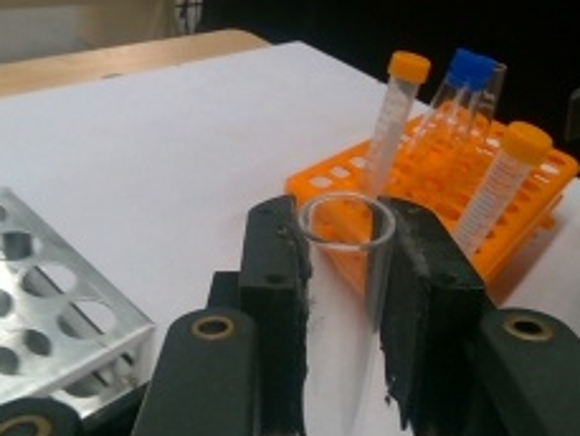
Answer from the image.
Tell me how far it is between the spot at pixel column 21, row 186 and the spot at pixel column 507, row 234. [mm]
307 millimeters
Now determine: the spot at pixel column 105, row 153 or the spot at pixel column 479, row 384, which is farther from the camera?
The spot at pixel column 105, row 153
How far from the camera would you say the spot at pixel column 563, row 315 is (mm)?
361 millimeters
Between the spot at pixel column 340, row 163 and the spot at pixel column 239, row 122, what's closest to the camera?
The spot at pixel column 340, row 163
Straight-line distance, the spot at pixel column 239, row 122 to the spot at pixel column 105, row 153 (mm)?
128 millimeters
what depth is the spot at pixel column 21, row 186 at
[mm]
352 millimeters
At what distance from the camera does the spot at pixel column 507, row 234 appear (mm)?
334 millimeters
